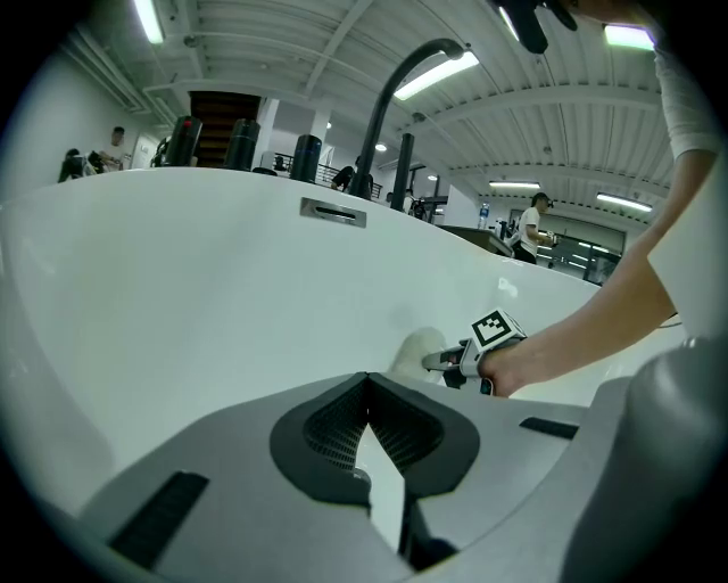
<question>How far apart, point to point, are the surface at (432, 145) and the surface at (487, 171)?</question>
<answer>I get 4.6 ft.</answer>
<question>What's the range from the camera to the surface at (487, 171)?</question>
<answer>9.9 ft or so.</answer>
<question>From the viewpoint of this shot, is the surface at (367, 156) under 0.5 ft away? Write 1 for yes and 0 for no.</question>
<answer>0</answer>
